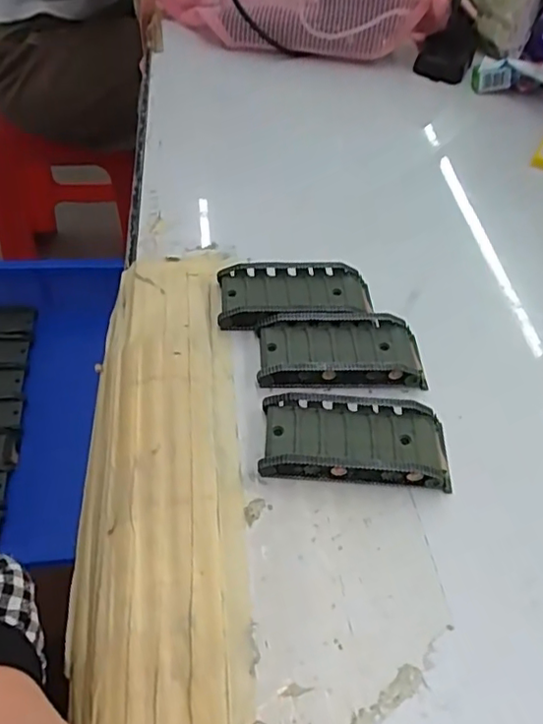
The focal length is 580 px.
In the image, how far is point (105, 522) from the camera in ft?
0.89

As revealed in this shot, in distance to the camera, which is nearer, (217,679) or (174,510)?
(217,679)

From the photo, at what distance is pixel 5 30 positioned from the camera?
2.687 feet

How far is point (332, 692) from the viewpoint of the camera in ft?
0.78

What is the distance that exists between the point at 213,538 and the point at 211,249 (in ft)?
0.68

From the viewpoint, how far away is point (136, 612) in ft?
0.79

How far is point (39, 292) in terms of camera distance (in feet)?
2.36

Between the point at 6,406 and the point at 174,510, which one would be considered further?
the point at 6,406

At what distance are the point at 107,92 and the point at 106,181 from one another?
0.57 meters

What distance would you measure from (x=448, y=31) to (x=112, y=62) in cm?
48.5

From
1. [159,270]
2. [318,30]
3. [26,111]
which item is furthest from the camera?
[26,111]

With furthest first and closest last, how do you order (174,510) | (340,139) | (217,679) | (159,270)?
(340,139), (159,270), (174,510), (217,679)

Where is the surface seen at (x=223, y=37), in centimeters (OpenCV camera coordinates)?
(-5.3, -36.0, 64.5)

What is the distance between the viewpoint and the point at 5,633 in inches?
8.90

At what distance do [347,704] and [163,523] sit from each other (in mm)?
108

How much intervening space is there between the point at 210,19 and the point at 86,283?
1.093ft

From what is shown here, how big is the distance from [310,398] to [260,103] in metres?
0.44

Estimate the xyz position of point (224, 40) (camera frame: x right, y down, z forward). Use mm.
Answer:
(-52, -358, 646)

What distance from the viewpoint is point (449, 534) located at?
28.3 centimetres

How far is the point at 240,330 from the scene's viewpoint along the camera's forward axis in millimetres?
355

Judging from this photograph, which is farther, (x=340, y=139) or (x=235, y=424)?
(x=340, y=139)

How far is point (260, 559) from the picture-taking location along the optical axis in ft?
0.88

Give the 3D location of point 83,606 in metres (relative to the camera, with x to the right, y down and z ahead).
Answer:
(-0.082, 0.106, 0.252)
